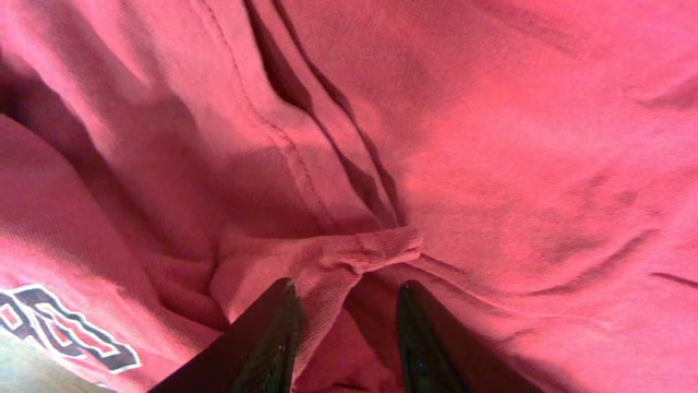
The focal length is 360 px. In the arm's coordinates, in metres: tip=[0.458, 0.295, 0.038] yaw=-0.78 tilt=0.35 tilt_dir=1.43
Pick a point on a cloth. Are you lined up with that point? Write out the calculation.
Cloth: at (360, 253)
Going straight down, the gripper lands at: (368, 272)
Offset right in the image ≈ 0.000 m
Offset up in the image ≈ 0.013 m
Image right, in the arm's axes = (cos(yaw), sin(yaw)) = (cos(-0.78), sin(-0.78)) = (0.711, -0.703)
Image up, in the arm's axes = (-sin(yaw), cos(yaw)) = (0.703, 0.711)
Move = offset right * image right + offset up * image up = 0.000 * (0.711, -0.703) + 0.013 * (0.703, 0.711) = (0.009, 0.009) m
New position = tip + move = (0.458, 0.295) + (0.009, 0.009) = (0.467, 0.304) m
Distance to move = sqrt(0.009^2 + 0.009^2) = 0.013 m
Lined up (within 0.02 m)? 0.013 < 0.02, so yes
